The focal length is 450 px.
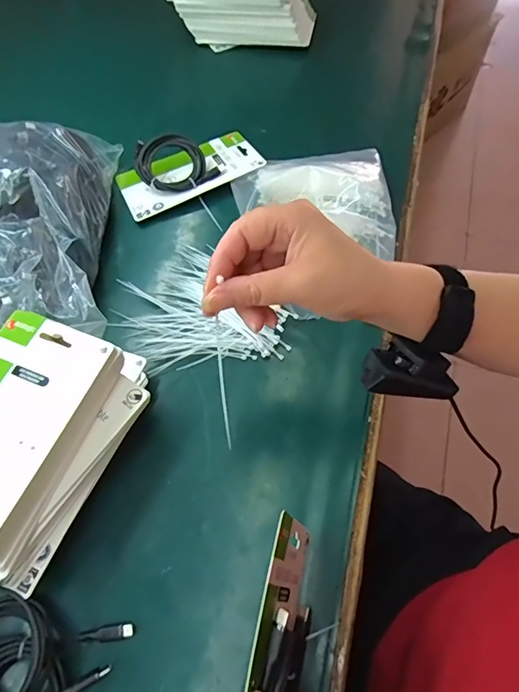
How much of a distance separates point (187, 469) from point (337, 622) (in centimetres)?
17.1

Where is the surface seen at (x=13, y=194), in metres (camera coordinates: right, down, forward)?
(-0.244, -0.150, 0.442)

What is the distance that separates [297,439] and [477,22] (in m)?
1.65

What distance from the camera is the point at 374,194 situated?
0.52 m

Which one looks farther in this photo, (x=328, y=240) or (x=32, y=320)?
(x=32, y=320)

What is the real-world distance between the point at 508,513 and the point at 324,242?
569 millimetres

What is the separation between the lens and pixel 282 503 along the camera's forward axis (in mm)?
390

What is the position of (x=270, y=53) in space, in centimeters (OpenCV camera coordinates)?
(1.9, -47.6, 72.4)

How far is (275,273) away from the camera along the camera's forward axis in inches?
10.45

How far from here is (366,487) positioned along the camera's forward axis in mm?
386

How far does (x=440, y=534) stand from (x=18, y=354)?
0.48m

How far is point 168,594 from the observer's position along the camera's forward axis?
1.166 ft

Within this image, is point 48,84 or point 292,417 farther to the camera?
point 48,84

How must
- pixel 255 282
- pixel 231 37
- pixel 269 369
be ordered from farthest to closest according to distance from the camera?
1. pixel 231 37
2. pixel 269 369
3. pixel 255 282

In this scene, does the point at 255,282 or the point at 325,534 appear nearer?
the point at 255,282

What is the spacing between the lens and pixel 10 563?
0.32 metres

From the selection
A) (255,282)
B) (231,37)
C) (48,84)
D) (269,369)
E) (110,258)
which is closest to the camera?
(255,282)

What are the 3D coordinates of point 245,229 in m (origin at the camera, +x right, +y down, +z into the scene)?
(-0.009, -0.069, 0.266)

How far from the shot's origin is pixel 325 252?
26.7 centimetres

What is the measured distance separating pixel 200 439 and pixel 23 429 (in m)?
0.15

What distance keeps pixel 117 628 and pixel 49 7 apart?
117.8cm

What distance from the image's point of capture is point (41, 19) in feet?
3.20

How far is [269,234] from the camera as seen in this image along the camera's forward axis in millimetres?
268
